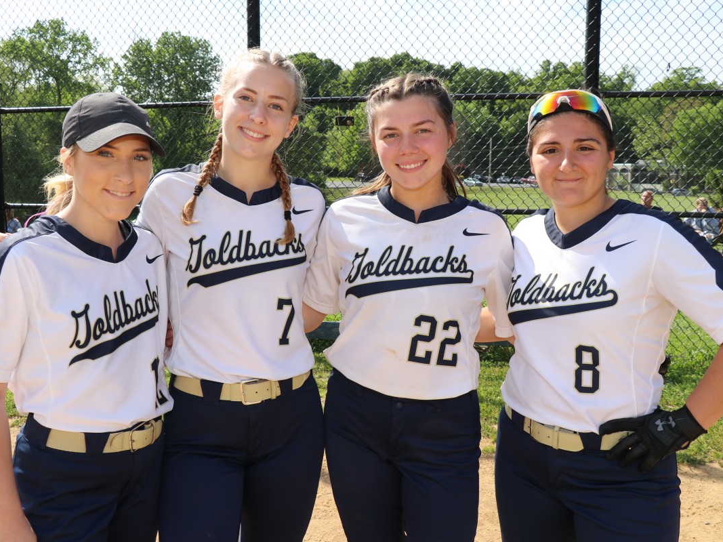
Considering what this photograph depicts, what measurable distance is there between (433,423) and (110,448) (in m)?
1.03

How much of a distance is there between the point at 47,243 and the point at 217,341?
2.06 feet

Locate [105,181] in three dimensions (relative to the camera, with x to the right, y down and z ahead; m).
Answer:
(-0.80, -0.28, 1.93)

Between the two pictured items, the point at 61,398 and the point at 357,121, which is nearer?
the point at 61,398

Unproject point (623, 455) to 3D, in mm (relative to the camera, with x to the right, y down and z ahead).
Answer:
(808, 570, 1916)

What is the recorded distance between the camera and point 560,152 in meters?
2.13

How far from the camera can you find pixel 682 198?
19.3 meters

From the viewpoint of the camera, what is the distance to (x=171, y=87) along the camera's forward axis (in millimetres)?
18231

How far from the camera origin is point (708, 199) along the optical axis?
48.0ft

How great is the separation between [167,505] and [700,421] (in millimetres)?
1731

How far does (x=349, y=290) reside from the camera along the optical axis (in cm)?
232

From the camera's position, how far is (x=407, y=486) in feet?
6.97

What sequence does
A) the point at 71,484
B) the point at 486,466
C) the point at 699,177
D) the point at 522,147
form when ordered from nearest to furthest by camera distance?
the point at 71,484, the point at 486,466, the point at 522,147, the point at 699,177

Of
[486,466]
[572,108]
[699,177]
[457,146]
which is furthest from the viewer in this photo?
[699,177]

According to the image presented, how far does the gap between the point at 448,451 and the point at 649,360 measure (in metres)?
0.72

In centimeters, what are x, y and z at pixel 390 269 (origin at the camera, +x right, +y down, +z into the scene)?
(10, 0, 222)

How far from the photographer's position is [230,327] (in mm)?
2146

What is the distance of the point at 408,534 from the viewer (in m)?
2.10

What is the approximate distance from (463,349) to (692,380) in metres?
4.10

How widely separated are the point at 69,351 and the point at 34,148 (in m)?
16.5

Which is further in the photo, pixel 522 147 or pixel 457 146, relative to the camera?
pixel 522 147

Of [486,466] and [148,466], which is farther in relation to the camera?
[486,466]

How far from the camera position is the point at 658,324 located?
199cm
